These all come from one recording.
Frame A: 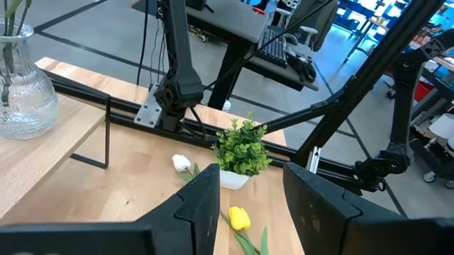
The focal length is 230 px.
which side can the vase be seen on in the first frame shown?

left

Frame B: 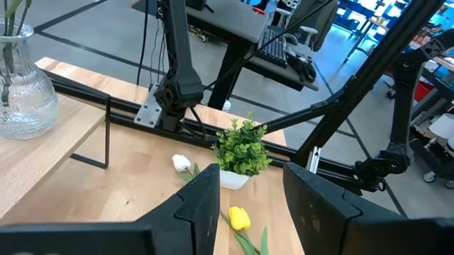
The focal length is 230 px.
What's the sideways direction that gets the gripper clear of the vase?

right

